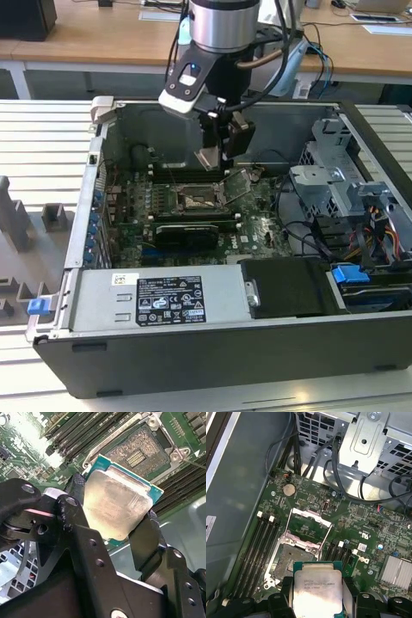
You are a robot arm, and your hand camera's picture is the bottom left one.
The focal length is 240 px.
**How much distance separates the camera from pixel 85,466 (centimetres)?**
26.5 centimetres

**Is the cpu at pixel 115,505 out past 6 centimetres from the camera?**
yes

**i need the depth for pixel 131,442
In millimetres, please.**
250 millimetres

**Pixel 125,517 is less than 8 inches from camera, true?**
yes

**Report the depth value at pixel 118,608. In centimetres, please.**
6.5 centimetres

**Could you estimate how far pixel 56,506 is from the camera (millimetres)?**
110 millimetres

